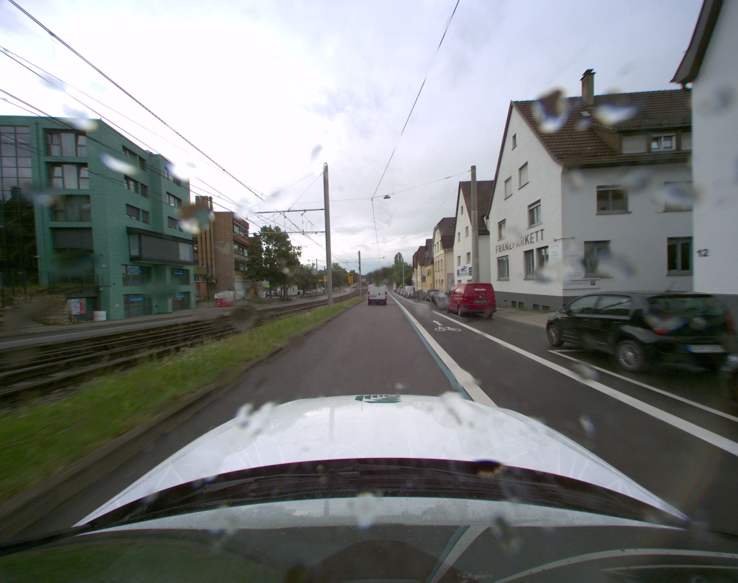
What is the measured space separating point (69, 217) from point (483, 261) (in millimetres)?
38632

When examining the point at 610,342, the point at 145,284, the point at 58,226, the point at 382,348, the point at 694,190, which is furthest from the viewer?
the point at 145,284

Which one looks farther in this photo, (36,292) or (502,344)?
(36,292)

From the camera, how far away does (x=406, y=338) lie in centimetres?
899

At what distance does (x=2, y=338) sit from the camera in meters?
13.2

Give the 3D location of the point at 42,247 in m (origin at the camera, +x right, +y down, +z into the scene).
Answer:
(-29.44, -3.71, 24.52)

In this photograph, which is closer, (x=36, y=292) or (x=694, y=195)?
(x=694, y=195)

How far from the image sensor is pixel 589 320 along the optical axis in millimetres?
6137

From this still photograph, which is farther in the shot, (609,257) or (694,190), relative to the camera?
(609,257)

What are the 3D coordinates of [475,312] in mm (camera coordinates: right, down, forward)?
(5465, 1199, 14893)

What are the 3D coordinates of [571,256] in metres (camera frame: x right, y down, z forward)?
(10.02, -1.68, 14.03)

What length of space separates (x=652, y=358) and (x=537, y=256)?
13255mm

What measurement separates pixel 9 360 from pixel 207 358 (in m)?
5.48

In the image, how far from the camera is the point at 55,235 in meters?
24.9

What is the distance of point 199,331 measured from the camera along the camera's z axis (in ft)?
37.5

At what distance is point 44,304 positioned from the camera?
1774 cm

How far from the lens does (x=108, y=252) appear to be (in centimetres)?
2534

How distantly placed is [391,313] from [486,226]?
645 inches

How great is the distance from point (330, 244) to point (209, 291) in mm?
38305

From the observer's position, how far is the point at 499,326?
11.1 m

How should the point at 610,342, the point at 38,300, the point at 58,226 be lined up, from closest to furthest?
1. the point at 610,342
2. the point at 38,300
3. the point at 58,226

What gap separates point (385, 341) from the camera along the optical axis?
8.38 metres

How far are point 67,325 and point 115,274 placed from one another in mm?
10126
